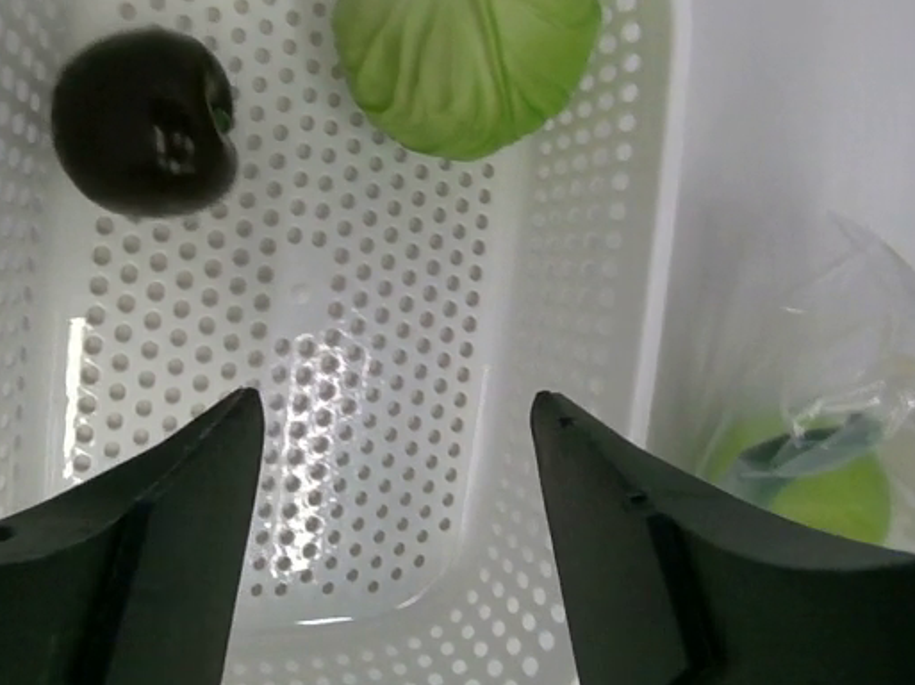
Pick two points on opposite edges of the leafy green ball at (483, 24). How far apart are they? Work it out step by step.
True span ≈ 9.8 cm
Endpoints: (332, 24), (600, 24)
Span in pixels = 600 - 332 = 268 px
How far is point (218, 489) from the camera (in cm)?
11.4
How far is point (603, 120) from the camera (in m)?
0.283
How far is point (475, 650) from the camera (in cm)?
29.7
